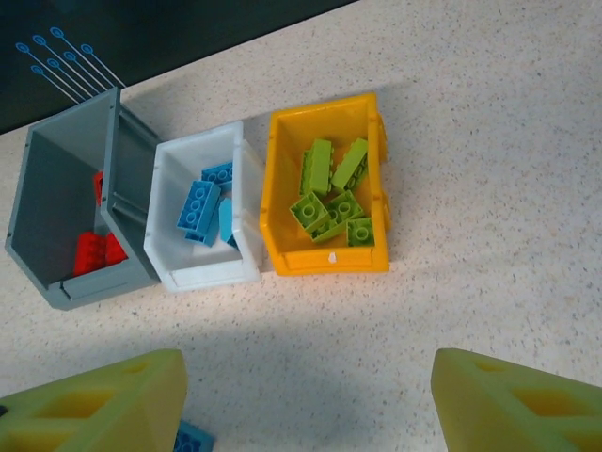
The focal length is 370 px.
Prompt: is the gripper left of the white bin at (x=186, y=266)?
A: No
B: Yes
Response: A: No

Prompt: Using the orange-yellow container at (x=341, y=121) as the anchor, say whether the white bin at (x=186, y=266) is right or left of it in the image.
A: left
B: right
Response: A: left

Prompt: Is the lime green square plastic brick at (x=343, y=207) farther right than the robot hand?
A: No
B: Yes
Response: B: Yes

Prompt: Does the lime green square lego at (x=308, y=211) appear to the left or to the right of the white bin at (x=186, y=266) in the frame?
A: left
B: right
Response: B: right

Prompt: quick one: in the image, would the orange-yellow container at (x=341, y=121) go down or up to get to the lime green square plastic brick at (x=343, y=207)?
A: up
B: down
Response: B: down

